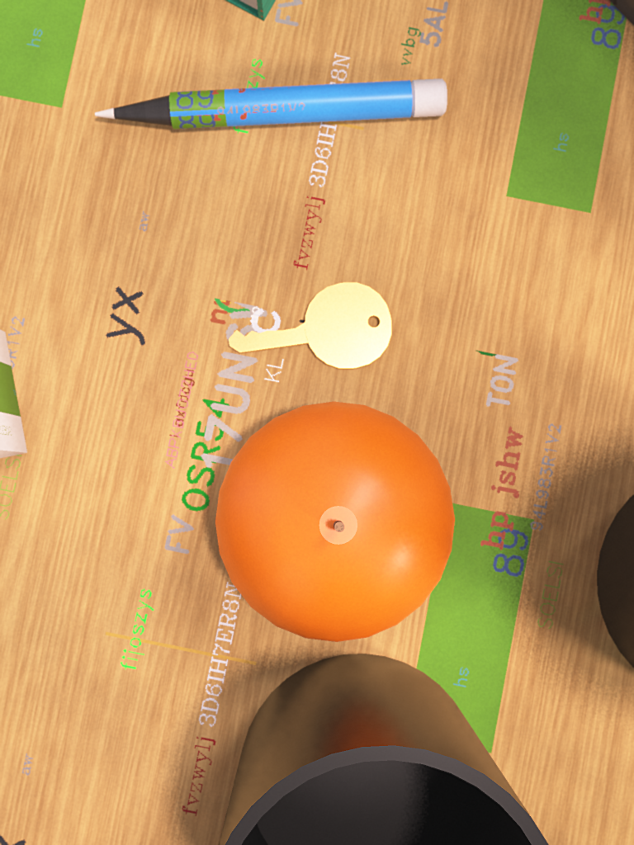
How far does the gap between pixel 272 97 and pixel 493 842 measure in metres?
0.23

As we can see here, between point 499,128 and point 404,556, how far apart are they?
15.2 cm

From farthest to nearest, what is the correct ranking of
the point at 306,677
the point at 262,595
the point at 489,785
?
the point at 306,677 → the point at 262,595 → the point at 489,785

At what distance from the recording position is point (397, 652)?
0.30m

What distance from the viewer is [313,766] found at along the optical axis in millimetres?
193

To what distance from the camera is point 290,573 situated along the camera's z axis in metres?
0.24

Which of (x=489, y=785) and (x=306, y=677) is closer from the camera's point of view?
(x=489, y=785)

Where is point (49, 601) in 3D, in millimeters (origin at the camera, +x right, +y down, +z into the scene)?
(-84, 57, 297)

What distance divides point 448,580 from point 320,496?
79 mm

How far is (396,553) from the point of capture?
24.1 centimetres

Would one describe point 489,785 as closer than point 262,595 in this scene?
Yes

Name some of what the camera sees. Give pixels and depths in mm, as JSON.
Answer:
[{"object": "key", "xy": [332, 328], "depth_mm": 300}]

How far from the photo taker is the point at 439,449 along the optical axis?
0.989 feet

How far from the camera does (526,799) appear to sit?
0.29 meters

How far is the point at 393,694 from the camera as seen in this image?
0.24 metres

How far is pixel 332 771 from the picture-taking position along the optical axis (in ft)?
0.95

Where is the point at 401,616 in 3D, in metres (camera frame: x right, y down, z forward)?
(0.023, 0.053, 0.254)

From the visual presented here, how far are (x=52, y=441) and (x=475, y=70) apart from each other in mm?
184
